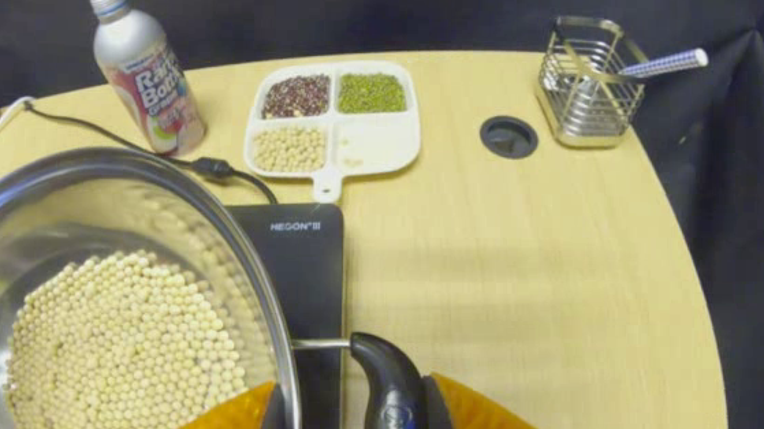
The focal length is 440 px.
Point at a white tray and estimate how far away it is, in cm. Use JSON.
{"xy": [369, 138], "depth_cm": 38.7}
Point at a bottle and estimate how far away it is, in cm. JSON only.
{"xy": [131, 52], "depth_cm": 31.1}
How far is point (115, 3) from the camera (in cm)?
28.2
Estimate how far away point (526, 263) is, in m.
0.313
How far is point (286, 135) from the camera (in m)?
0.405
